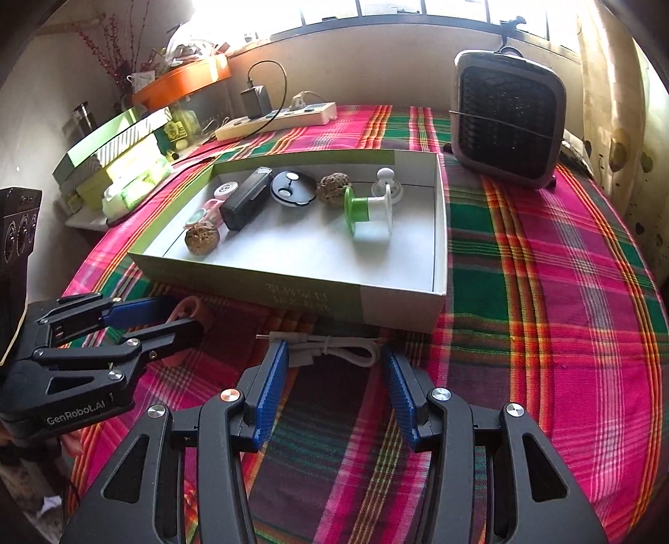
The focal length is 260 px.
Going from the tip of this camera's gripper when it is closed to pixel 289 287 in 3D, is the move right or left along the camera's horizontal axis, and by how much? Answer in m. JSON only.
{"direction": "left", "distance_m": 0.022}

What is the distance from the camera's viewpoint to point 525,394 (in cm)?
9.4

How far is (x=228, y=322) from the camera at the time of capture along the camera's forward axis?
6.08 inches

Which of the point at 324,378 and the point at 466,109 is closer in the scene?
the point at 324,378

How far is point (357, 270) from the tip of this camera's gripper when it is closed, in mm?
55

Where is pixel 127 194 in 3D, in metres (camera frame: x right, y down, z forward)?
(-0.333, -0.140, 0.302)

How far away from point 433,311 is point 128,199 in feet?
1.466

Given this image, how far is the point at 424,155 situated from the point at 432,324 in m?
0.144

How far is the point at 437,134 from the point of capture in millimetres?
300

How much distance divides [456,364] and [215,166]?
296 mm

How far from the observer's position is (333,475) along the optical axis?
91mm

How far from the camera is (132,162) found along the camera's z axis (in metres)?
0.373

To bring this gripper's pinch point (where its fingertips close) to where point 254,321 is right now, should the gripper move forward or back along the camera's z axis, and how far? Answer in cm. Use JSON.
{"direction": "forward", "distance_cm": 2.3}

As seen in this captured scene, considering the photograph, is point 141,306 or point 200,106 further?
point 200,106

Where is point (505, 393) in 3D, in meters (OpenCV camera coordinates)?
(0.086, 0.056, 0.098)

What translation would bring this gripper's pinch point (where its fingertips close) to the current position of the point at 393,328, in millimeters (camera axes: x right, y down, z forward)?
(31, -11, 5)

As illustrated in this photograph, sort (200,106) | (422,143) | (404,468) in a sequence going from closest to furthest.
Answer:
(404,468) < (422,143) < (200,106)

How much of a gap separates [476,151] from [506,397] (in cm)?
21.7

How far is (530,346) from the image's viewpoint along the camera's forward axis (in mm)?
109

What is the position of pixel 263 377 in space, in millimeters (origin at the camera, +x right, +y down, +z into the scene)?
(-25, 35, 88)

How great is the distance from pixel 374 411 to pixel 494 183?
0.228 metres

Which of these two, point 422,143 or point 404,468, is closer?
point 404,468

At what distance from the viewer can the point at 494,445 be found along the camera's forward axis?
5.9 cm

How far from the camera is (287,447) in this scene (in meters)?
0.102

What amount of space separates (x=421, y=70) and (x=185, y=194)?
51.7 centimetres

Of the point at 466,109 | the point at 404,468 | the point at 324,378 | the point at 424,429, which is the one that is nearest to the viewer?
the point at 424,429

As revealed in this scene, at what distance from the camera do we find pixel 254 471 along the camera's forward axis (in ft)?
0.313
